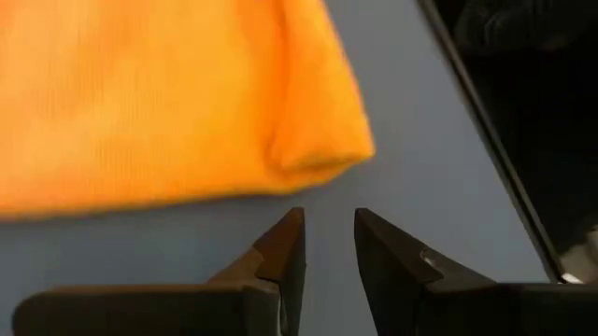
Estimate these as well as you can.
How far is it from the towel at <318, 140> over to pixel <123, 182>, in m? About 0.079 m.
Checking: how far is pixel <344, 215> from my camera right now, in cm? Roughly 15.9 cm from the viewpoint.
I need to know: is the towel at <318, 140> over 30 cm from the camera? No.
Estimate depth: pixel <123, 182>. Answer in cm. That's 11.3 cm.
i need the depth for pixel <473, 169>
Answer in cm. The depth is 20.4 cm.
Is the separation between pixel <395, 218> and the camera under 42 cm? Yes.
